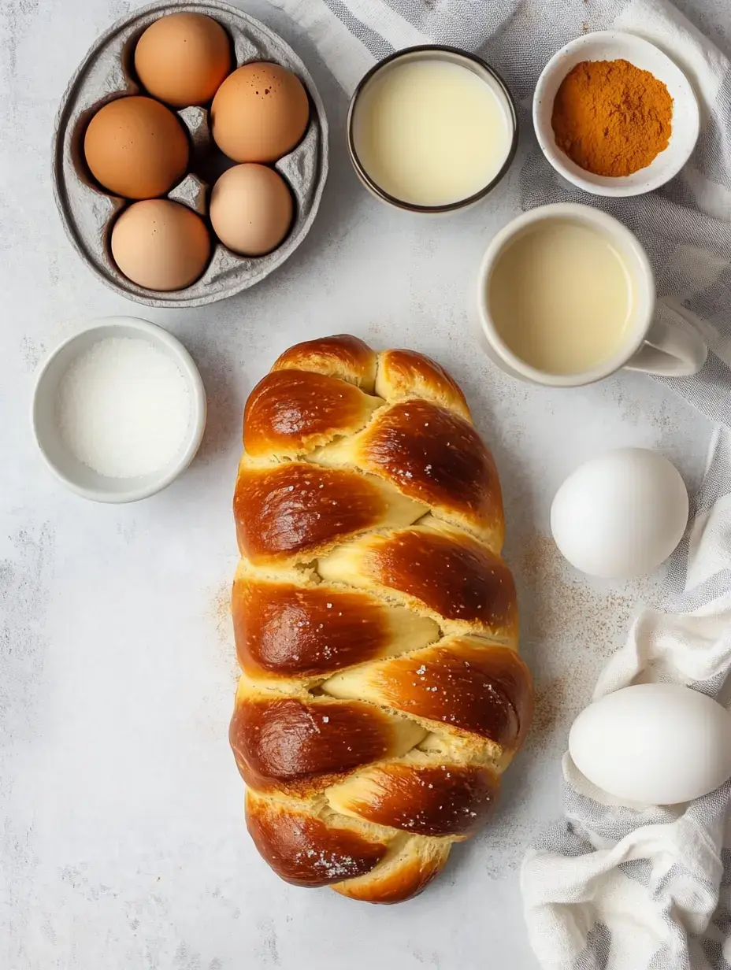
Does a 31 mm opening suffice to grasp the bowl of milk located at (431, 130) across its width?
A. Yes
B. No
Answer:
B
What's the white egg located at (621, 513)'s width?
A. 52 mm
B. 113 mm
Answer:
A
Please tell me how long the white ceramic mug is.
A. 197 mm
B. 99 mm
Answer:
B
The small white bowl of cinnamon located at (614, 113): how wide?
A. 27 mm
B. 117 mm
C. 44 mm
D. 71 mm
Answer:
D
